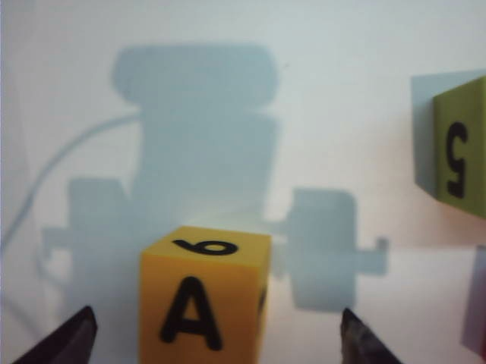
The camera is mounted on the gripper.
1. Which way in the image should the yellow-orange block at <203, 276> be dragged so it ends up nearer the lime-green cube at <459, 108>, left or right?
right
2. Which side of the image, right or left, is nearer to the lime-green cube at <459, 108>?
right
3. Cropping slivers off the image's lower edge, which object is lost sooner, the yellow-orange block at <203, 276> or the lime-green cube at <459, 108>?
the yellow-orange block
